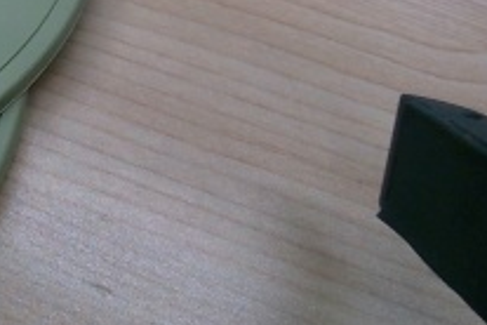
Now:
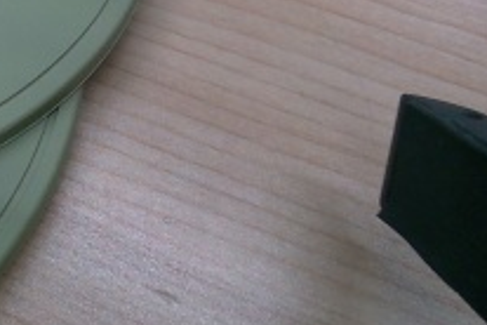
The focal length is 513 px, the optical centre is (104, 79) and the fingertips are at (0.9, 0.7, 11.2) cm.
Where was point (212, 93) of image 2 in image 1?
[152, 97]
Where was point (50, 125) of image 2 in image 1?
out of view
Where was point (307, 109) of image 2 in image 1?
[240, 111]
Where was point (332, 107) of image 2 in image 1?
[265, 108]
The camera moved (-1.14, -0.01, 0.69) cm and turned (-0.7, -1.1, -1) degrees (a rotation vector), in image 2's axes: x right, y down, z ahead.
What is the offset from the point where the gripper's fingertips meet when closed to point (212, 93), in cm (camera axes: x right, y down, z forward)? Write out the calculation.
Same point in image 1: (152, 97)
Lens distortion: small
Without the rotation = (152, 97) rotated by (0.7, 1.1, 1) degrees = (162, 92)
Disparity in x = 162 - 212 = -50 px
Pixels from centre = 162 - 104 = 58 px
Depth = (focal length * move right - pixels from centre * move ahead) / disparity = (513 * (-1.14) - 58 * 0.69) / (-50) = (-584.82 - 40.02) / (-50) = -624.84 / (-50) = 12.5 cm
Right of the camera = (x - centre x) * depth / focal length = (212 - 104) * 12.5 / 513 = 2.6 cm
Down from the camera = (y - centre y) * depth / focal length = (93 - 79) * 12.5 / 513 = 0.3 cm
From the fingertips = (right, down, depth) - fingertips = (2.6, 0.3, 12.5) - (0.9, 0.7, 11.2) = (1.7, -0.4, 1.3) cm
If I closed now, would that point be between the fingertips? maybe
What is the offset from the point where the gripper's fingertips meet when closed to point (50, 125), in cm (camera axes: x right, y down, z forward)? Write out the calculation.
Same point in image 1: out of view, so can't triangulate
Depth by eye: about 10.8 cm
Right of the camera = (x - centre x) * depth / focal length = (50 - 104) * 10.8 / 513 = -1.1 cm
Down from the camera = (y - centre y) * depth / focal length = (125 - 79) * 10.8 / 513 = 1.0 cm
From the fingertips = (right, down, depth) - fingertips = (-1.1, 1.0, 10.8) - (0.9, 0.7, 11.2) = (-2.0, 0.3, -0.4) cm
If I closed now, would that point be between the fingertips? maybe
